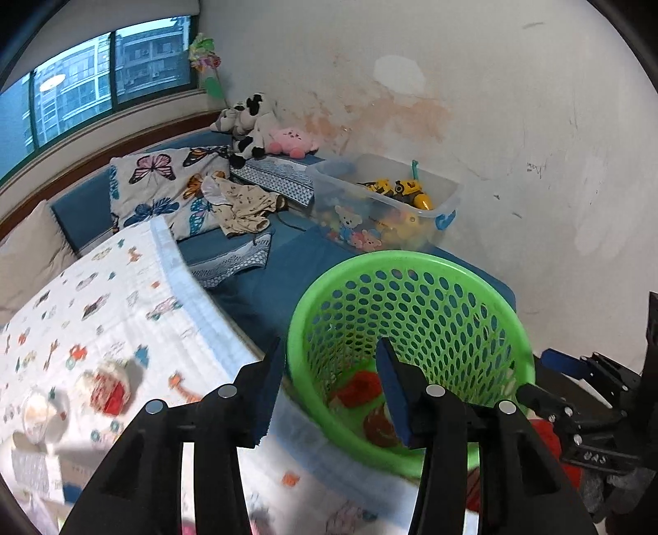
What depth would a depth sensor at the camera report for the point at (513,213), in centimeters? Return JSON.
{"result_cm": 63.2}
Distance from the point at (282,188) to the point at (265,169), in centimeters? Return JSON.
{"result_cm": 16.1}
how far away is the point at (151,296) from the camera in this shot
Measure in centimeters. Return JSON.
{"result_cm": 27.0}
depth of the point at (459,250)
Measure in centimeters. Return JSON.
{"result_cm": 84.0}
How far does the point at (151,296) sit from the point at (144,175), in centimeters? Return JSON.
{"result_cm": 88.8}
In this image, is the point at (513,308) over 100 cm away from the camera? Return JSON.
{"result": false}
distance from camera to the point at (144,175), in centimeters? Return JSON.
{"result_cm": 79.3}
depth from camera for the point at (282,188)
Measure in centimeters. Return JSON.
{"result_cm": 98.0}
